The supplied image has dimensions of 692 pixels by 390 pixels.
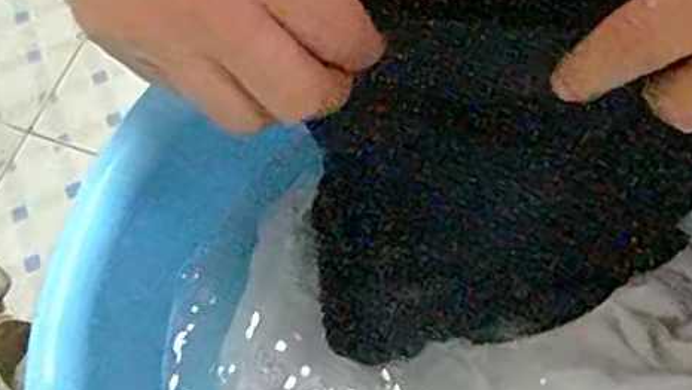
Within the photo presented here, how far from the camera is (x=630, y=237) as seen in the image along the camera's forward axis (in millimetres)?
411

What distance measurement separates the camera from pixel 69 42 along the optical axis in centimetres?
112.6

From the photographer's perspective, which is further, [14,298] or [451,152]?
[14,298]

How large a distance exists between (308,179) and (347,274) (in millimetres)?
53

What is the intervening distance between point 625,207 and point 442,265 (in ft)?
0.303

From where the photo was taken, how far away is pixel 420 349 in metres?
0.423

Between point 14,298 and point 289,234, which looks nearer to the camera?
point 289,234

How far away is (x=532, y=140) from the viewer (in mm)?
442

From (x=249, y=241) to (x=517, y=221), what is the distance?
0.134 m

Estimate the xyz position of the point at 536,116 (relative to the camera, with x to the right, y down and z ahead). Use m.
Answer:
(0.097, -0.040, 0.443)

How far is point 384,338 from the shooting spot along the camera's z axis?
0.427 meters

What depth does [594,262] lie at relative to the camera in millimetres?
414

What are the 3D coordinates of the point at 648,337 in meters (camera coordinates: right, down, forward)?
(0.134, 0.063, 0.388)

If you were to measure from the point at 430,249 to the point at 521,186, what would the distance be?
56 millimetres

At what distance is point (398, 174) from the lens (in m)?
0.451

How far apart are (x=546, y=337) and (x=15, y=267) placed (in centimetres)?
74.1

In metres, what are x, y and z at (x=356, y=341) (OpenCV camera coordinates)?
(0.005, 0.072, 0.429)

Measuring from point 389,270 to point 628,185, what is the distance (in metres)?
0.124

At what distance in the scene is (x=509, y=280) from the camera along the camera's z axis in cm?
42.6

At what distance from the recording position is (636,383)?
1.255 ft
